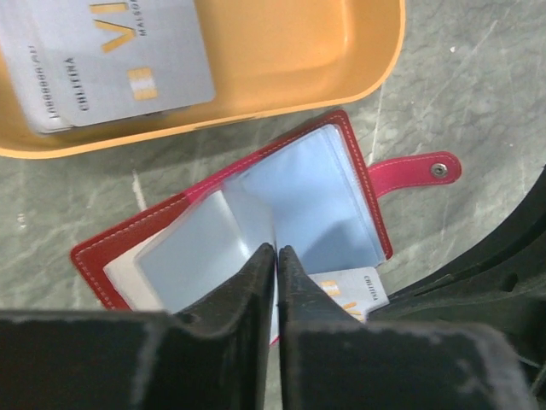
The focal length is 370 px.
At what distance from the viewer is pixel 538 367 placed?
15.0cm

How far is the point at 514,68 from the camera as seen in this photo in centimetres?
26.4

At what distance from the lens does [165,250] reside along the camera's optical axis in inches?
6.95

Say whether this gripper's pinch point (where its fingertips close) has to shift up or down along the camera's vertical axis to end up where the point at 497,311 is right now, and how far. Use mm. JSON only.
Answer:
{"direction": "down", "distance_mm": 29}

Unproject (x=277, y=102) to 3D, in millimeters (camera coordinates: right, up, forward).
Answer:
(3, 53, 190)

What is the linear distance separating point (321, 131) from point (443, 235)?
0.433 ft

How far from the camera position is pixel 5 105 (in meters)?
0.15

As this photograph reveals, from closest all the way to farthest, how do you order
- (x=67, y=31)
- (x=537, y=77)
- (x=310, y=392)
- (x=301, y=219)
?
1. (x=310, y=392)
2. (x=67, y=31)
3. (x=301, y=219)
4. (x=537, y=77)

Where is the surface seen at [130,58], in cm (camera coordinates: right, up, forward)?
(-5.2, 5.3, 13.7)

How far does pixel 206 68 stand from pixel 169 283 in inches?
3.88

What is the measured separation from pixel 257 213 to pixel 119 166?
0.230ft

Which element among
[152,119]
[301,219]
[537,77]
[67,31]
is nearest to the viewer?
[67,31]

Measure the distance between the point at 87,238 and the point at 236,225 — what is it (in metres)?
0.07

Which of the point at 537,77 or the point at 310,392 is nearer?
the point at 310,392

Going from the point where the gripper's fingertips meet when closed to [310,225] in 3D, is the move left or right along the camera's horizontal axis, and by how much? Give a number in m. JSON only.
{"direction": "right", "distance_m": 0.020}

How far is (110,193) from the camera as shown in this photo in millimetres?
173

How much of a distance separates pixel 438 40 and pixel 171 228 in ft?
0.66

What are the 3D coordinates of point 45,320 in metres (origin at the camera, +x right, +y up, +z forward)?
(-0.021, -0.011, 0.035)

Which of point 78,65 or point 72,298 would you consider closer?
point 78,65

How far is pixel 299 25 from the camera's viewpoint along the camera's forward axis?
0.19 metres

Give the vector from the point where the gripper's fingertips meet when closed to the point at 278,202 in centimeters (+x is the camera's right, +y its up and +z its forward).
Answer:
(0.2, 2.0, 5.1)

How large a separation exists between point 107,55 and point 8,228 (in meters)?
0.09

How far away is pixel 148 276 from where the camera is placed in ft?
0.57

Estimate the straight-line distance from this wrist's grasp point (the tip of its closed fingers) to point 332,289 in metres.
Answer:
0.06

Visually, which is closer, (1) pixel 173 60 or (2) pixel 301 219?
(1) pixel 173 60

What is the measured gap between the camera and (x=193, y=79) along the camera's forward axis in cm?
14.6

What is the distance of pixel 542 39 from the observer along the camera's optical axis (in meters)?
0.27
